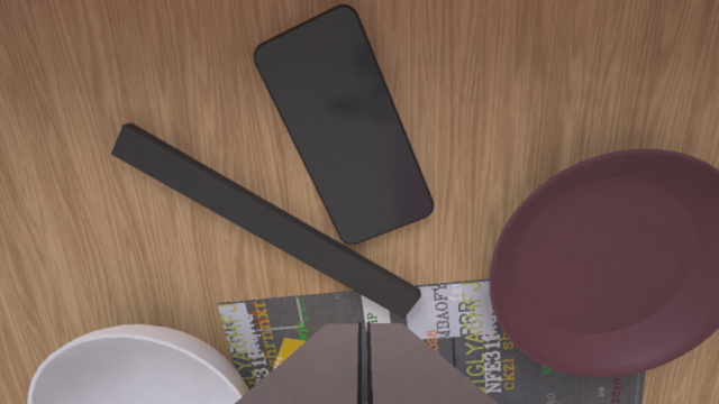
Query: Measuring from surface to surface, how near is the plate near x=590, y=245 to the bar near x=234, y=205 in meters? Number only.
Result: 0.048
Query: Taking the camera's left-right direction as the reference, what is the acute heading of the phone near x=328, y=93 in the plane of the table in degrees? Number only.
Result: 66
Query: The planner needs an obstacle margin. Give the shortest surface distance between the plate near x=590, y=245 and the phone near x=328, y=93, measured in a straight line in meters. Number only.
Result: 0.047
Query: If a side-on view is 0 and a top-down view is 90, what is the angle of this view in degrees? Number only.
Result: 71
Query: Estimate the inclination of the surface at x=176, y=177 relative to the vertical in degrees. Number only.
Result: 90
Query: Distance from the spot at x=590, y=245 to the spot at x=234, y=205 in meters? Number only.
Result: 0.253
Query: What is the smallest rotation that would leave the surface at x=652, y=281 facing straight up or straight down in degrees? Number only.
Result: 0
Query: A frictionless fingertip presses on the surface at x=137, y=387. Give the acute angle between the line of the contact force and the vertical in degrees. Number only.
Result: 1
